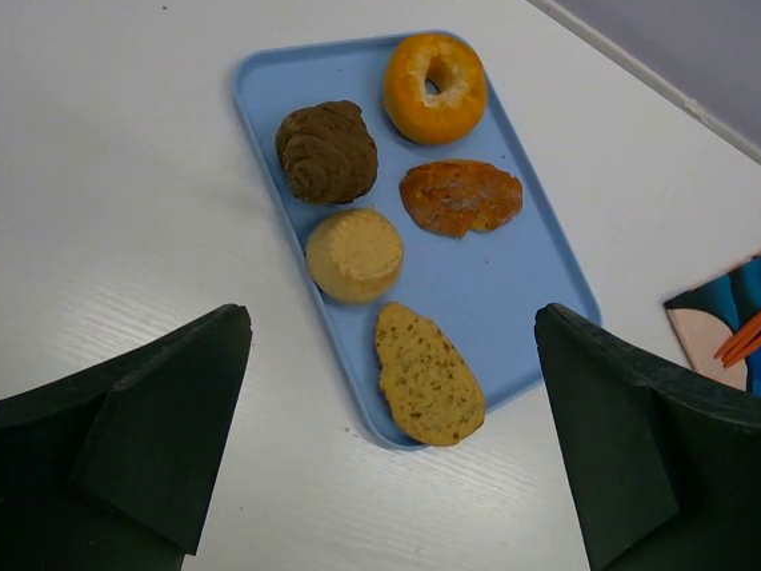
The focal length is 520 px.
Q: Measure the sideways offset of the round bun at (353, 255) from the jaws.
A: 31 millimeters left
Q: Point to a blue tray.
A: (516, 292)
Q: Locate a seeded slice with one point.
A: (429, 375)
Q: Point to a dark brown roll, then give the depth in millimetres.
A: (327, 151), 320 millimeters
